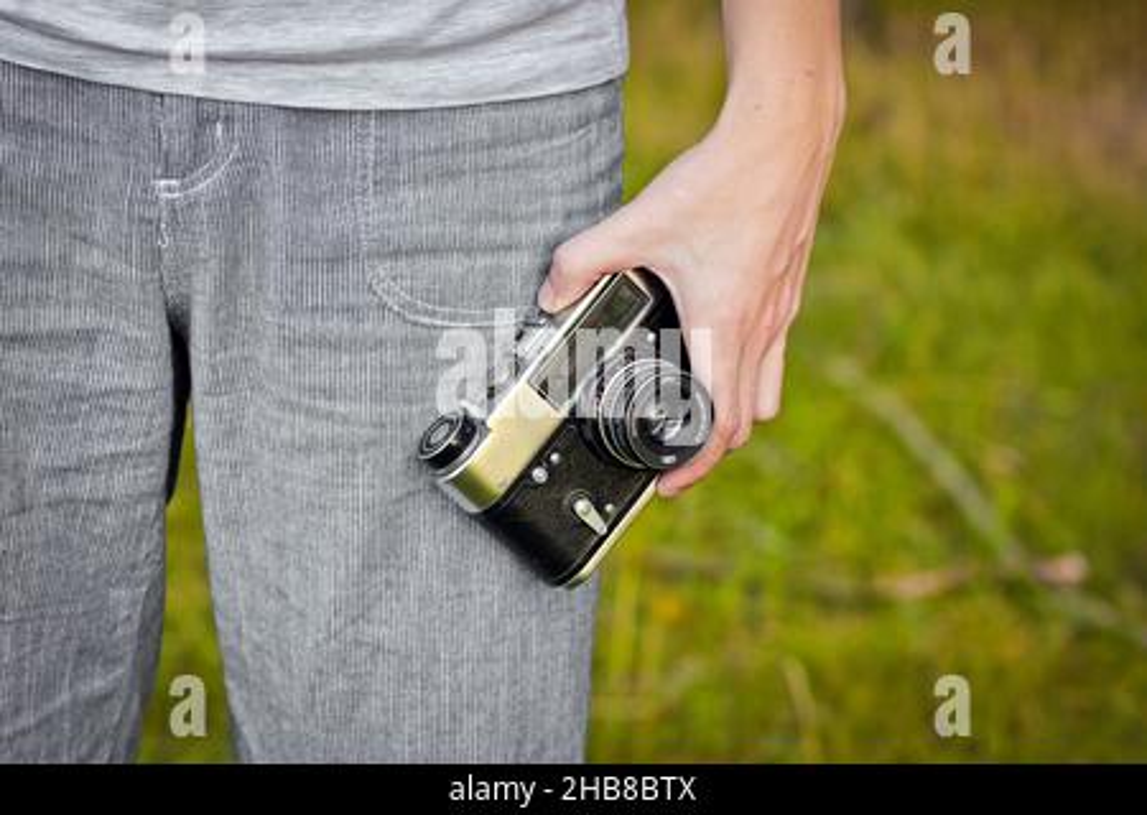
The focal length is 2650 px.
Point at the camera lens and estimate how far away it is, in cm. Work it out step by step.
Location: (653, 416)
Edge pixels: (597, 403), (709, 429)
Size in pixels = sqrt((709 - 597)^2 + (429 - 403)^2) = 115 px
Physical size ≈ 4.9 cm
Distance = focal length * physical size / size in pixels = 2650 * 4.9 / 115 = 112.9 cm
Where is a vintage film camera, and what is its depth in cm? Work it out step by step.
Location: (577, 429)
Edge pixels: (498, 533), (671, 299)
Size in pixels = sqrt((671 - 498)^2 + (533 - 299)^2) = 291 px
Physical size ≈ 12.5 cm
Distance = focal length * physical size / size in pixels = 2650 * 12.5 / 291 = 113.8 cm
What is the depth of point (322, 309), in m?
1.08
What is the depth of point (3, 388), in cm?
109.2
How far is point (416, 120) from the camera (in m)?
1.08
